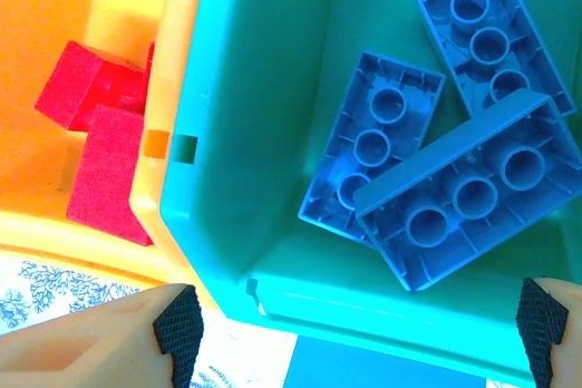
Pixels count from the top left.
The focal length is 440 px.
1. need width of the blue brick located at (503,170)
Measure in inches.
About 1.4 in
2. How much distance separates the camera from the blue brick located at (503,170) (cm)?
About 12.3 cm
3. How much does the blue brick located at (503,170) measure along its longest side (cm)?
About 6.3 cm
